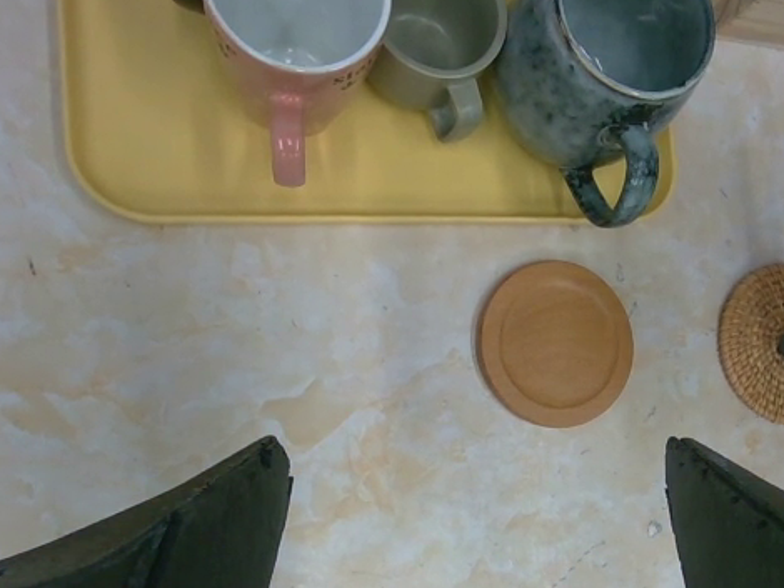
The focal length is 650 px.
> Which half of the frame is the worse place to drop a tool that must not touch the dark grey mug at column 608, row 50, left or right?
right
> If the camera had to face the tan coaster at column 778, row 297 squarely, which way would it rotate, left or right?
right
